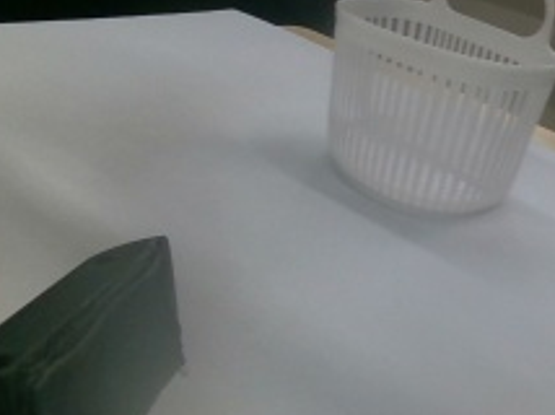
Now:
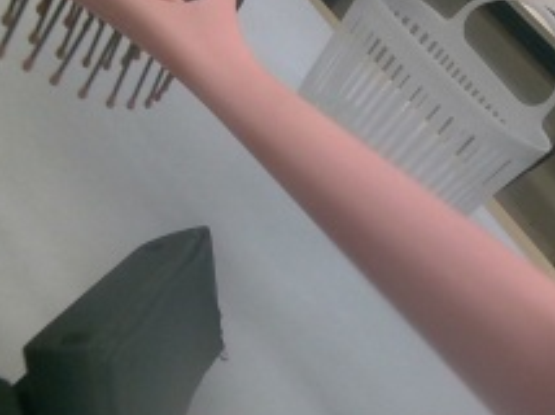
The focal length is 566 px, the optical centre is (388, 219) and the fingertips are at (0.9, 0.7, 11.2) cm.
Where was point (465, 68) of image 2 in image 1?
[463, 34]
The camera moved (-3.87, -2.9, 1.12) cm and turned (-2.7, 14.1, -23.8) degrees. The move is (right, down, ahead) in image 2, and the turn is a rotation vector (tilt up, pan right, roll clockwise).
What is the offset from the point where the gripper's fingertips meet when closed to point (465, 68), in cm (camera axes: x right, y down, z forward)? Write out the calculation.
Match in image 1: (463, 34)
Lens distortion: small
Corrected for the turn = (463, 34) rotated by (2.7, -14.1, 23.8) degrees = (401, 26)
Shift in x = 401 − 465 = -64 px
Pixels from centre = 401 − 388 = 13 px
Depth = (focal length × move right − pixels from centre × move ahead) ÷ shift = (566 × (-3.87) − 13 × 1.12) ÷ (-64) = (-2190.42 − 14.56) ÷ (-64) = -2204.98 ÷ (-64) = 34.5 cm
Right of the camera = (x − centre x) × depth ÷ focal length = (465 − 388) × 34.5 ÷ 566 = 4.7 cm
Down from the camera = (y − centre y) × depth ÷ focal length = (68 − 219) × 34.5 ÷ 566 = -9.2 cm
Offset = (right, down, depth) − fingertips = (4.7, -9.2, 34.5) − (0.9, 0.7, 11.2) = (3.8, -9.9, 23.3) cm
Would the fingertips close on that exact spot? no
